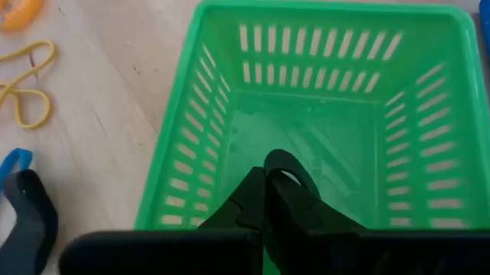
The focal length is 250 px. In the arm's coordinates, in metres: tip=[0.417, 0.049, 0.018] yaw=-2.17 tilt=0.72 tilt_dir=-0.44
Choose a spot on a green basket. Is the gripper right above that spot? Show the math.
Green basket: at (191, 137)
Where the gripper would land: (271, 189)
Offset right in the image: about -0.033 m
Offset up in the image: about 0.018 m
Image right, in the arm's axes = (cos(yaw), sin(yaw)) = (cos(-2.17), sin(-2.17)) = (-0.564, -0.826)
Image up, in the arm's axes = (-sin(yaw), cos(yaw)) = (0.826, -0.564)
Move = offset right * image right + offset up * image up = -0.033 * (-0.564, -0.826) + 0.018 * (0.826, -0.564) = (0.033, 0.017) m
New position = tip + move = (0.417, 0.049) + (0.033, 0.017) = (0.450, 0.066) m
Length of the move = sqrt(0.033^2 + 0.017^2) = 0.037 m
Lined up (within 0.02 m)? 0.037 >= 0.02, so no
